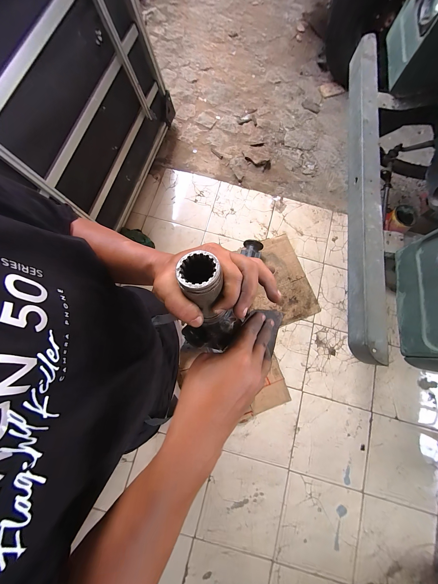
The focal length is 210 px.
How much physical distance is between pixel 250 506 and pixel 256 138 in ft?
7.650

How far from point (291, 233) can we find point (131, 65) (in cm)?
127.1

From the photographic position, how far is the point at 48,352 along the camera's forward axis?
0.173 m

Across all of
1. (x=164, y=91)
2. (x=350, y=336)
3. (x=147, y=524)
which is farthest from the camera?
(x=164, y=91)

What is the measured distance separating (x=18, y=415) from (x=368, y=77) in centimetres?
156.2

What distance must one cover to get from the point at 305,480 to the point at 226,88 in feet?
8.883

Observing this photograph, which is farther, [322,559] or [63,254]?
[322,559]

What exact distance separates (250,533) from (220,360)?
143.4cm

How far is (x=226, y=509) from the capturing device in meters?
1.096

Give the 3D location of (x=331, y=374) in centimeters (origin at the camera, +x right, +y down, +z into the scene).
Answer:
(65.7, 48.2, 124.9)

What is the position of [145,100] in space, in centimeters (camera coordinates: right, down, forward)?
(-42.2, -110.8, 123.8)

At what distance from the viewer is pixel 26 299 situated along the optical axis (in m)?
0.163

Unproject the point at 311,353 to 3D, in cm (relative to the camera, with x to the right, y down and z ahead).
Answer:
(55.3, 36.8, 128.2)

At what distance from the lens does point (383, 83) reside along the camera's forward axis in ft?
4.614

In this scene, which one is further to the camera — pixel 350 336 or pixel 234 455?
pixel 234 455

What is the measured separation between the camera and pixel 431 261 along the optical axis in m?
0.643

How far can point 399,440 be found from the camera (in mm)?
1150

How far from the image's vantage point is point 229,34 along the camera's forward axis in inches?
74.32

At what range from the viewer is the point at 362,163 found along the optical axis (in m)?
0.877

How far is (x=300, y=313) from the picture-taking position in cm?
132.9

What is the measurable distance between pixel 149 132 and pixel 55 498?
169.2 centimetres

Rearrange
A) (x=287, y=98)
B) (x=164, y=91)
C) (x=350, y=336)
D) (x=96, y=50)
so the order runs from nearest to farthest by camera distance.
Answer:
(x=350, y=336), (x=96, y=50), (x=164, y=91), (x=287, y=98)

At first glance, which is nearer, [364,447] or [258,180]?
[364,447]
